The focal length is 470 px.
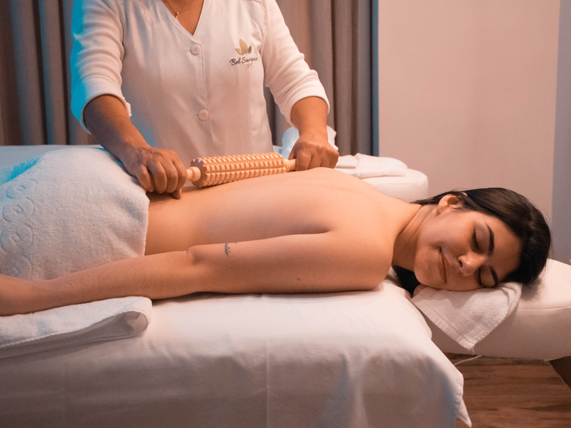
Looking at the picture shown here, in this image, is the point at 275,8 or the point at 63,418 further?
the point at 275,8

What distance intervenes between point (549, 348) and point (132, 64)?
133 centimetres

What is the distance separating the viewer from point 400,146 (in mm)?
2677

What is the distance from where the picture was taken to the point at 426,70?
257cm

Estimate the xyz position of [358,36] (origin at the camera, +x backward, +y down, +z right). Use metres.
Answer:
(-2.77, -1.06, 0.44)

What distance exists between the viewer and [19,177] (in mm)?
1045

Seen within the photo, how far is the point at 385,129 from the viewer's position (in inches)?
105

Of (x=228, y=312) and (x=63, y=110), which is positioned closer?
(x=228, y=312)

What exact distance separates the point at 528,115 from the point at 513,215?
175 centimetres

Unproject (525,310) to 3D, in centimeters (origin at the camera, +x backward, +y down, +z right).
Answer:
(-104, 22, 54)

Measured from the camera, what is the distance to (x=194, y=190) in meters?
1.19

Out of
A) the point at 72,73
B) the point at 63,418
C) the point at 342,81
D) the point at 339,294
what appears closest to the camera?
the point at 63,418

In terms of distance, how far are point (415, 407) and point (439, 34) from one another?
7.30 ft

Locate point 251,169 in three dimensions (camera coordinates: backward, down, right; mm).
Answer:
(-1216, -116, -89)

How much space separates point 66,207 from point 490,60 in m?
2.38

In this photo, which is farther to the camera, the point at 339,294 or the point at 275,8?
the point at 275,8

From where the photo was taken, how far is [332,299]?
3.17 ft

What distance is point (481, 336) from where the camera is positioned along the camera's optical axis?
1.02m

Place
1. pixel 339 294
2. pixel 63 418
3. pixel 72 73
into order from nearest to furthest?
pixel 63 418, pixel 339 294, pixel 72 73

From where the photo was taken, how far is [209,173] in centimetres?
115

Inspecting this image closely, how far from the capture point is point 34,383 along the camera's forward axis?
792 millimetres

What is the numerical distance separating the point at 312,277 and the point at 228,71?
2.52 feet

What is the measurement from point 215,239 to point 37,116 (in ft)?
7.83
